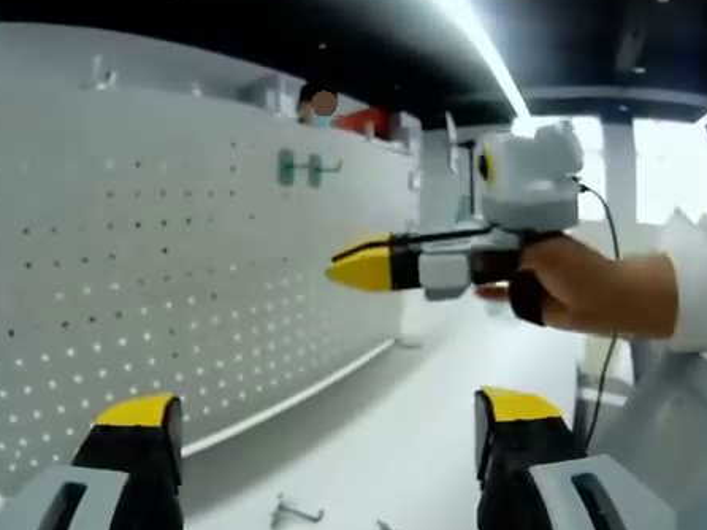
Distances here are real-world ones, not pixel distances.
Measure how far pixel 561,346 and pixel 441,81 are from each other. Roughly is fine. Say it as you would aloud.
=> Fourteen feet
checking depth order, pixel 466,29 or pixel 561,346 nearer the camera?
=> Pixel 561,346
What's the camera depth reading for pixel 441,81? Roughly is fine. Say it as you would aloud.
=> Thirteen feet
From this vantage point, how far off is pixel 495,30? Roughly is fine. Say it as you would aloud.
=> Nine feet
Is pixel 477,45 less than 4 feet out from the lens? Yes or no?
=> No
